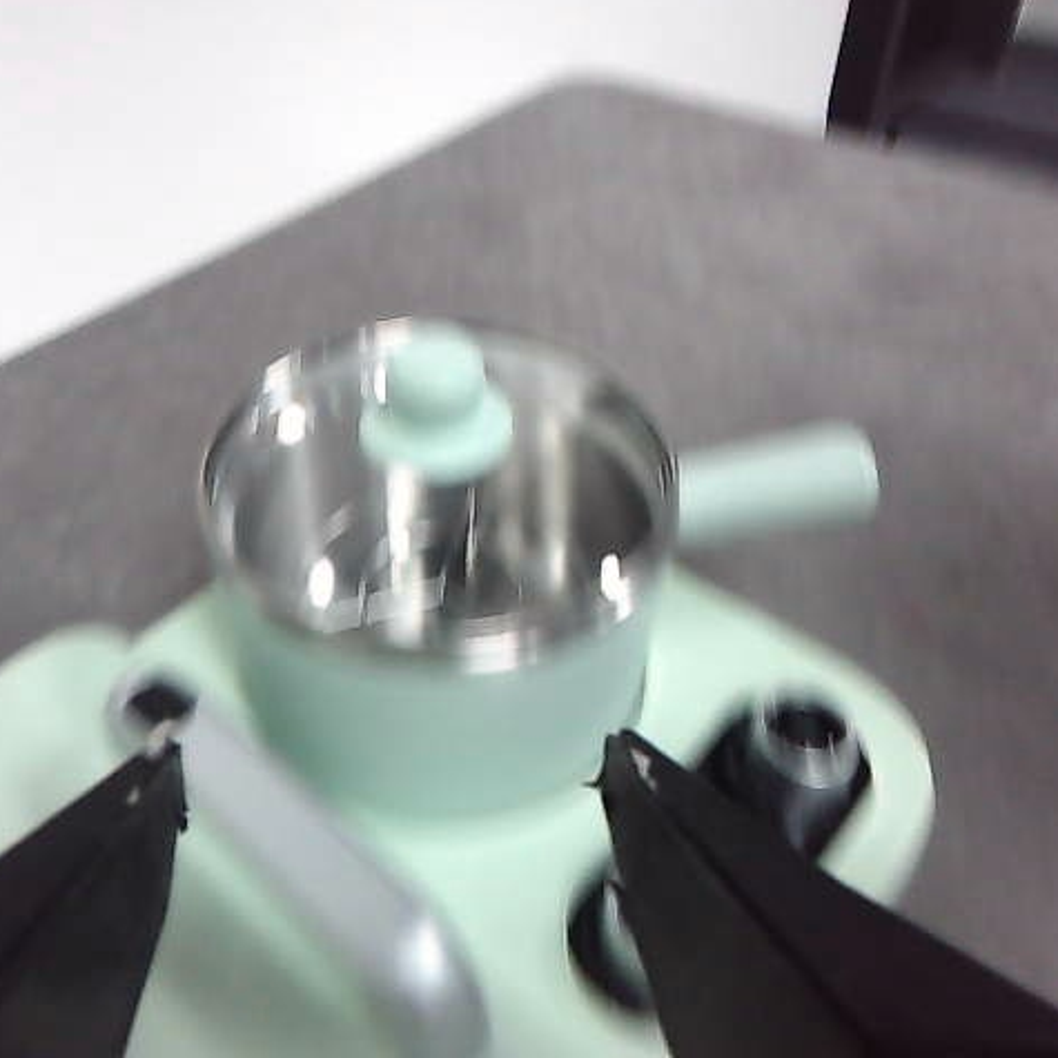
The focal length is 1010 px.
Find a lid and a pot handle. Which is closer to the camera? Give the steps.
Lid: at (417, 455), depth ≈ 31.3 cm
Pot handle: at (805, 477), depth ≈ 36.5 cm
Comparison: 31.3 < 36.5
Closer: lid
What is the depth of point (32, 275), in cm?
65.9
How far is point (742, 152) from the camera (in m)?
0.838
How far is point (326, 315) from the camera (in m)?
0.686
